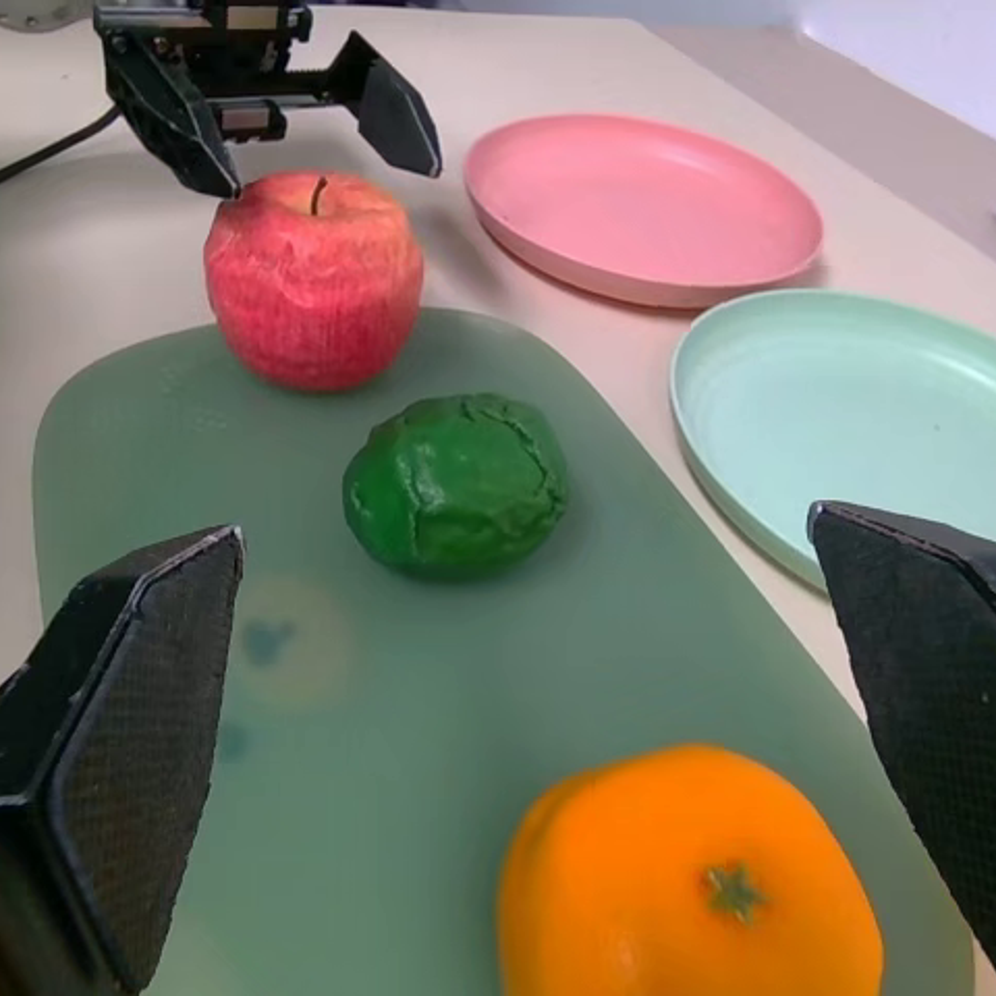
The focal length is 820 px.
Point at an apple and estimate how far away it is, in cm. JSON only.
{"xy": [314, 258], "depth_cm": 26.6}
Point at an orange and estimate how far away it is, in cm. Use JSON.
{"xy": [673, 872], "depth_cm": 15.3}
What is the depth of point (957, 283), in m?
0.451
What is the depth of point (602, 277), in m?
0.372
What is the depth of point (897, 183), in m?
0.541
